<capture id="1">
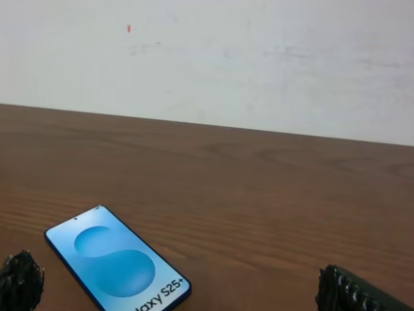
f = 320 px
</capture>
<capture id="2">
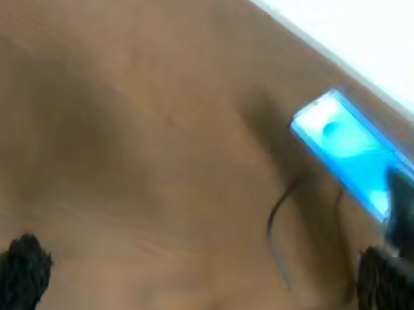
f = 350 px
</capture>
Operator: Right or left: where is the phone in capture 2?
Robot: right
